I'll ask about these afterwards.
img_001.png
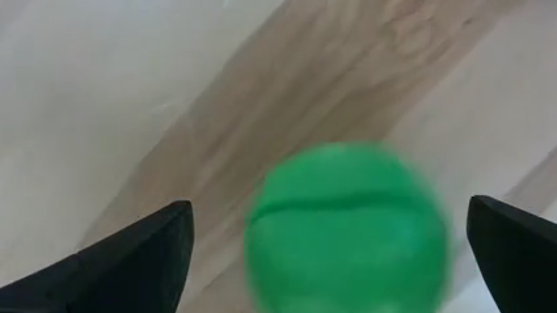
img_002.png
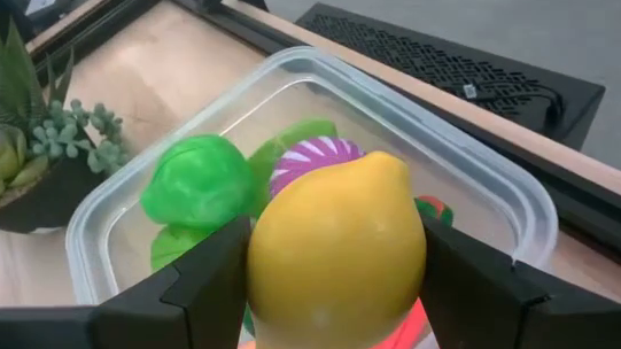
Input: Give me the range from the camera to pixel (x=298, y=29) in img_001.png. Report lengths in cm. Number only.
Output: 11.2
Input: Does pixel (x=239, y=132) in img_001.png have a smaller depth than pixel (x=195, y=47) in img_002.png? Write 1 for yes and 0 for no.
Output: 1
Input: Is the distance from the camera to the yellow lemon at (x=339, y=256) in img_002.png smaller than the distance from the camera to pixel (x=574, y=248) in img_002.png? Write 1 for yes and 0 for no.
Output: 1
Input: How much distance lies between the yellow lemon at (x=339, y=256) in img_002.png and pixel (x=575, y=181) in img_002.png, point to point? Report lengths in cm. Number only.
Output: 15.4
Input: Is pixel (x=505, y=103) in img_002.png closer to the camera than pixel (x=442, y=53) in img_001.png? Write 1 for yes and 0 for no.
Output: 0
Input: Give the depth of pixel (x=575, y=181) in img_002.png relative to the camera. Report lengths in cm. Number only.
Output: 17.6
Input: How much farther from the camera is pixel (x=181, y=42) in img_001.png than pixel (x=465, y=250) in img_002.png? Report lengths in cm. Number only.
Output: 2.9
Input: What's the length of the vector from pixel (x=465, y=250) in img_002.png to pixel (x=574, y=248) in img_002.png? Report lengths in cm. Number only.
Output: 13.5
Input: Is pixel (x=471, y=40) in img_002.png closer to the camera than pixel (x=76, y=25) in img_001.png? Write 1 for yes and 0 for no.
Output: 0
